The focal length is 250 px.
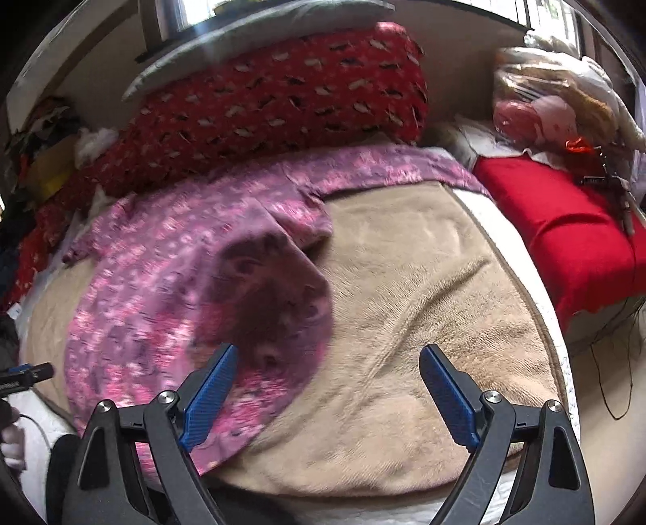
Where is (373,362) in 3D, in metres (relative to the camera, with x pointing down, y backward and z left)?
(0.064, -0.176, -0.034)

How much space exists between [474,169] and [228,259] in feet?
1.89

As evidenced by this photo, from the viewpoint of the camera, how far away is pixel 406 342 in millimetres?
184

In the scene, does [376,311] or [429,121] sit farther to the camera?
[429,121]

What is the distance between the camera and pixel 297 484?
12.7 cm

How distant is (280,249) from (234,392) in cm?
11.0

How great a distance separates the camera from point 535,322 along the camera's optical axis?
0.529 feet

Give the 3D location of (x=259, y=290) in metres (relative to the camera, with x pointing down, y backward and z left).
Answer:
(0.009, -0.158, 0.044)

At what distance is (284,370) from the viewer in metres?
0.17

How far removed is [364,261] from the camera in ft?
0.78

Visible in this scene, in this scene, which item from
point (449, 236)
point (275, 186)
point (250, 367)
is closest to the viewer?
point (250, 367)

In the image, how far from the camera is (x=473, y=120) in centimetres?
58.2

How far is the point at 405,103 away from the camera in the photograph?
1.444ft

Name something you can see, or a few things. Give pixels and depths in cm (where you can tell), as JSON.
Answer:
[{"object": "plain red fabric", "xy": [565, 225]}, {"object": "pink floral garment", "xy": [169, 258]}, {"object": "beige blanket", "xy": [424, 282], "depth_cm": 21.1}, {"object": "red patterned cloth", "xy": [274, 89], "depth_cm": 42.4}]

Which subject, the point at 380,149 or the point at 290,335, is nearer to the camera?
the point at 290,335

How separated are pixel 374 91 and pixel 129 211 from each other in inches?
23.51

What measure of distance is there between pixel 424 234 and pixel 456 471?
0.23 m

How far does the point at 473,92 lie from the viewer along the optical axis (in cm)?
57.0
